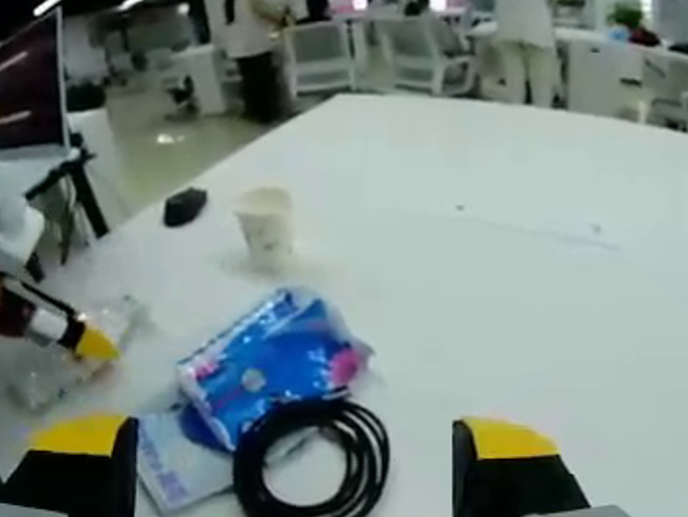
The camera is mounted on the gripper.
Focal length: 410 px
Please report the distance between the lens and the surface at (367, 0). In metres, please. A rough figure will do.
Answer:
Somewhere near 3.21 metres.
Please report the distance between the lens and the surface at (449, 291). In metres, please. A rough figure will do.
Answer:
Somewhere near 0.43 metres.
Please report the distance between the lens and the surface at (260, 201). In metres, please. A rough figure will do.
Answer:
Somewhere near 0.49 metres.
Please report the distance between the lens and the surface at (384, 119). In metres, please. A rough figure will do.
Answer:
Somewhere near 0.95 metres.
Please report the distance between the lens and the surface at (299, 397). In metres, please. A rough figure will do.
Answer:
Somewhere near 0.32 metres.
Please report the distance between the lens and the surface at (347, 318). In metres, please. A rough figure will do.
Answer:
Somewhere near 0.41 metres.
